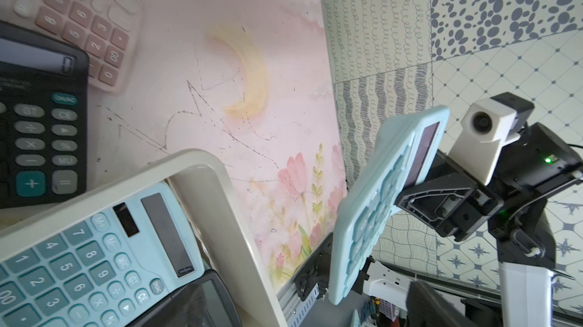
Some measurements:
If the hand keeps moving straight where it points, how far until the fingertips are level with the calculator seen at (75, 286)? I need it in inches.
Approximately 2.7 in.

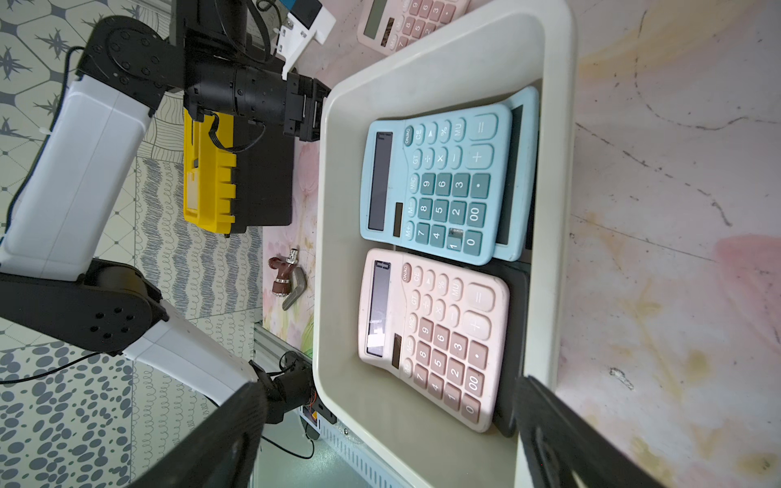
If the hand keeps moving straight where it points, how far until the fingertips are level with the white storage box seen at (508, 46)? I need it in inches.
Approximately 5.4 in.

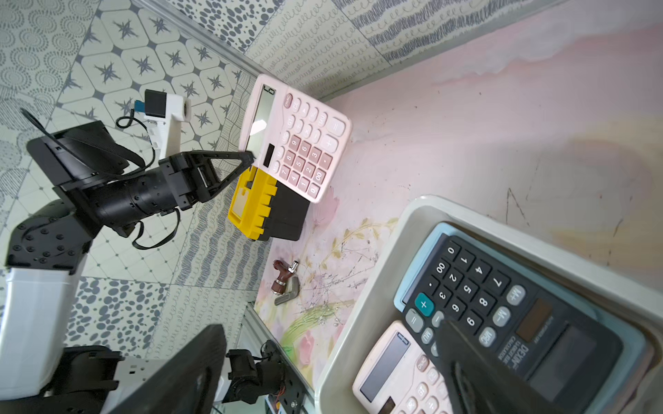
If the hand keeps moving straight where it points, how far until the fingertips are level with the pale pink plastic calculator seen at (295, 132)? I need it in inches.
Approximately 10.2 in.

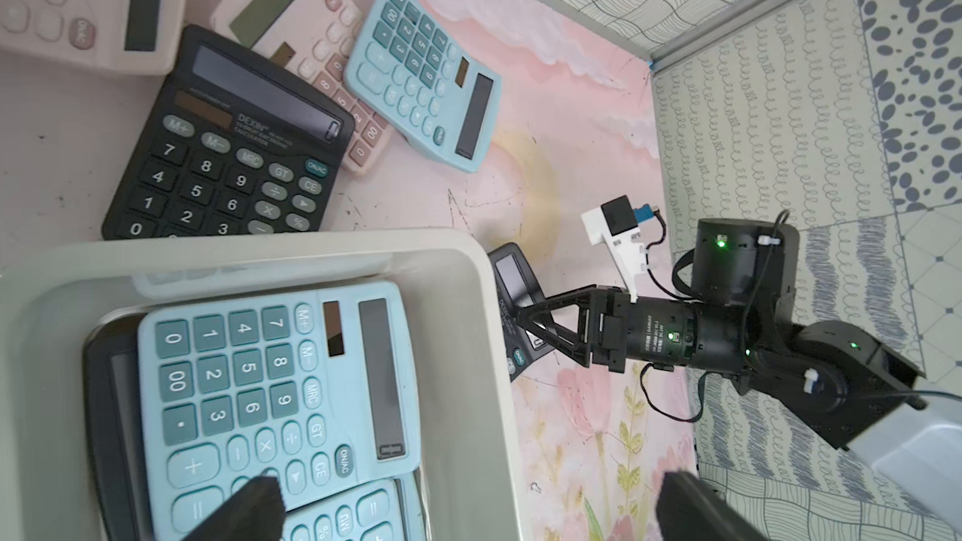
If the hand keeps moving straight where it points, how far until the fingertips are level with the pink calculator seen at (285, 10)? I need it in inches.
Approximately 11.6 in.

